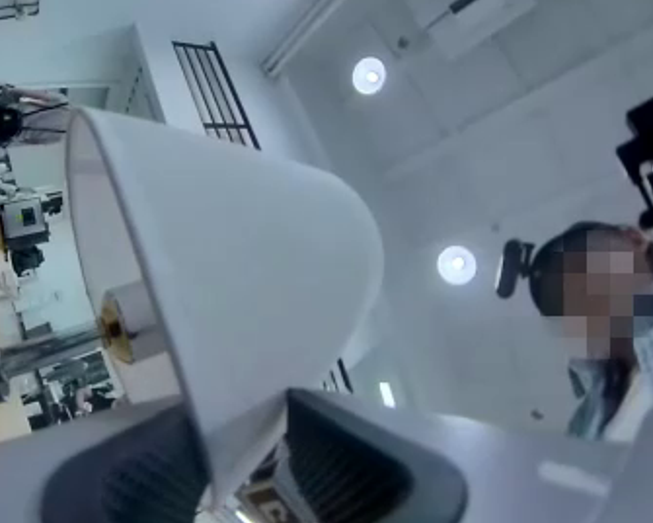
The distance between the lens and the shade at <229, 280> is 0.10 meters.
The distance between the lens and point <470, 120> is 3.62 meters.
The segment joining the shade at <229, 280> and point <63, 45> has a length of 4.31 meters.
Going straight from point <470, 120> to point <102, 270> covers 4.43 meters.
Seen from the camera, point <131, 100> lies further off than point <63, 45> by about 1.24 meters.
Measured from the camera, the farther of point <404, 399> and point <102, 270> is point <404, 399>.
